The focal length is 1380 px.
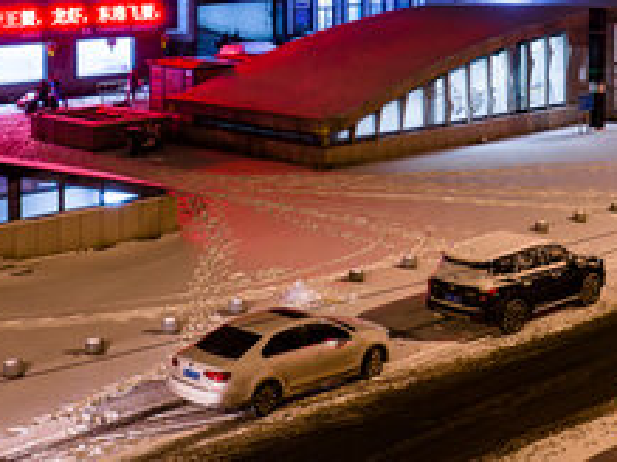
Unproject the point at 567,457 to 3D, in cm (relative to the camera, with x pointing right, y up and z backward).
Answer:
(366, -321, -1918)

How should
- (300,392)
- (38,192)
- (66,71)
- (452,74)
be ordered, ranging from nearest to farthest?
1. (300,392)
2. (38,192)
3. (452,74)
4. (66,71)

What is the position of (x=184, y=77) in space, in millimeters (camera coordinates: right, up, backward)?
(-4756, 5973, -55223)

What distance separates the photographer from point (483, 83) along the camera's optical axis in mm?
48674

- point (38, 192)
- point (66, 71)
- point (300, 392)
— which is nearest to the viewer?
point (300, 392)

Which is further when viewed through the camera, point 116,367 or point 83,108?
point 83,108

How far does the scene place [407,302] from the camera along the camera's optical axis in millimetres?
28084

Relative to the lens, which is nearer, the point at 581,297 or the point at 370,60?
the point at 581,297

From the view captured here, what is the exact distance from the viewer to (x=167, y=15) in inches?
2663

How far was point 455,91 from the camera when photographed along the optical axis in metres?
47.8

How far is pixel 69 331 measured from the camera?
26.5 m

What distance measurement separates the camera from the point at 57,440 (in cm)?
2073

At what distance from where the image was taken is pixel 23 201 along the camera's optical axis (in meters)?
32.7

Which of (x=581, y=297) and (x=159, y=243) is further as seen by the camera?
(x=159, y=243)

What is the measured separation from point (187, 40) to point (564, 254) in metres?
47.2

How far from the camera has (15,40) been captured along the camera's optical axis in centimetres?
6016

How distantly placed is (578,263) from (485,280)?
111 inches

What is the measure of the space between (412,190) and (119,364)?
1788cm

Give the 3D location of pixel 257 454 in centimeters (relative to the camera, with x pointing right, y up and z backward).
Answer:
(-72, -321, -1986)

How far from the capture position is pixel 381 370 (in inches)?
931

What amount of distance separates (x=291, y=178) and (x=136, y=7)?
2467 centimetres

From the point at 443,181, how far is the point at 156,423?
72.0ft

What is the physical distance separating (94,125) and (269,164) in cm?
636
